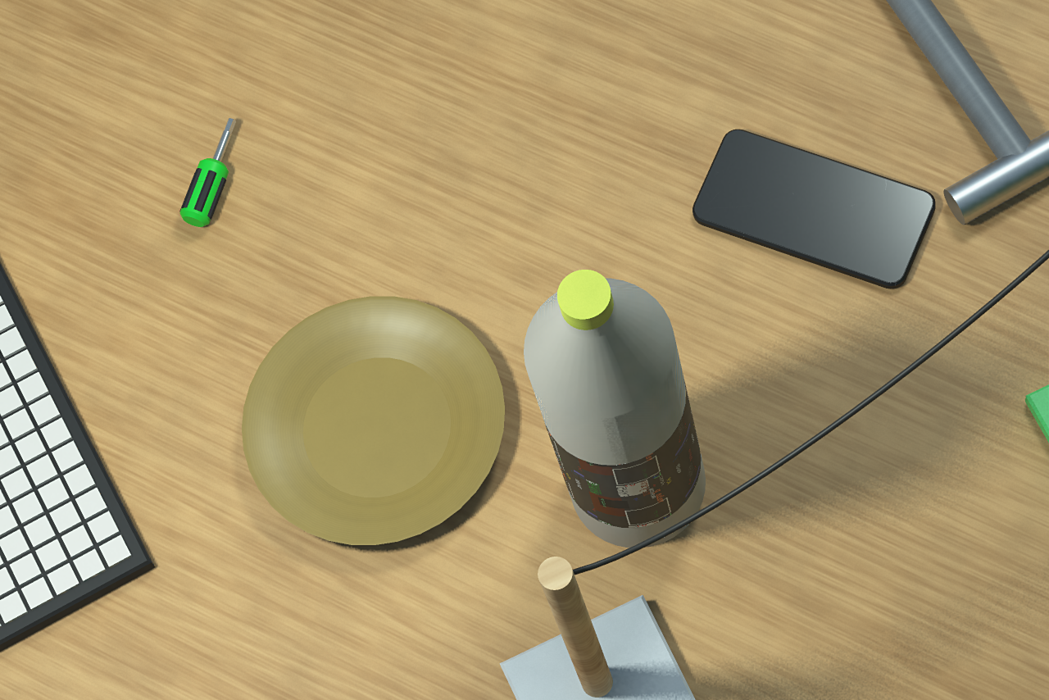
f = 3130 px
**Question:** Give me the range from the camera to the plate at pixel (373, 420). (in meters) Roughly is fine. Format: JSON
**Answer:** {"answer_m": 2.1}

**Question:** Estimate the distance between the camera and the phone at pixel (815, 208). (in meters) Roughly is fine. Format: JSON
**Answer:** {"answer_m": 2.1}

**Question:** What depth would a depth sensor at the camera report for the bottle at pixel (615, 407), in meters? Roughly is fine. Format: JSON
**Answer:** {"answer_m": 1.8}

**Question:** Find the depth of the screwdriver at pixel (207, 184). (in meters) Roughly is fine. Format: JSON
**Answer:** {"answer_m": 2.1}

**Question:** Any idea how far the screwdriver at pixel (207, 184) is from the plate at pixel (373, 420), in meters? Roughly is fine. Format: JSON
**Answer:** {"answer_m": 0.2}

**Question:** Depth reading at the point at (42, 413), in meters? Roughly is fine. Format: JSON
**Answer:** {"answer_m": 2.1}

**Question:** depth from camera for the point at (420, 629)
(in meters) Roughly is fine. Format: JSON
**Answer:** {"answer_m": 2.0}

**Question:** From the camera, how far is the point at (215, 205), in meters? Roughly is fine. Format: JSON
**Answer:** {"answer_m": 2.1}

